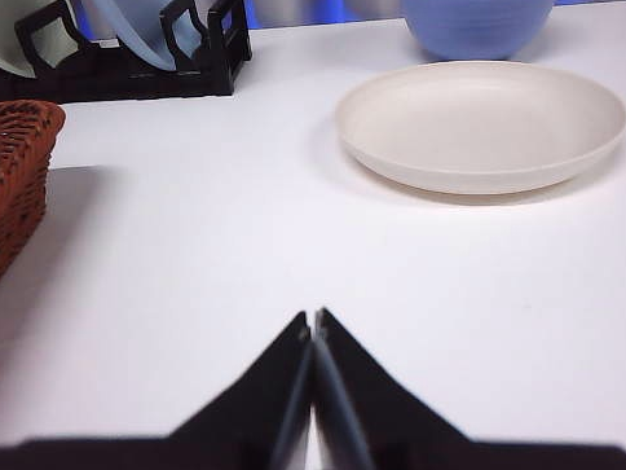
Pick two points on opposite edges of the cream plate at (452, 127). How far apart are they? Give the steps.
Actual size ≈ 18.8 cm
Edges: (338, 127), (625, 127)
Apparent size = 625 − 338 = 287 px
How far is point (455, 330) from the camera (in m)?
0.273
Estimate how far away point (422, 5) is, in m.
0.520
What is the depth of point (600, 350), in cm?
25.6
